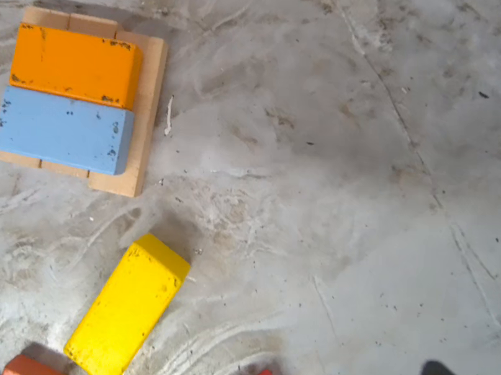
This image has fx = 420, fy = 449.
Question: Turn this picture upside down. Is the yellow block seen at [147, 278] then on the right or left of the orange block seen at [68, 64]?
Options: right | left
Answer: left

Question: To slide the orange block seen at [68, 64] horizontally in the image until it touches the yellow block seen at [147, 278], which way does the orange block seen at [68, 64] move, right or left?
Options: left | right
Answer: right

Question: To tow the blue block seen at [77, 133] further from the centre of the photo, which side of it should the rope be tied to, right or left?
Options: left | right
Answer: left

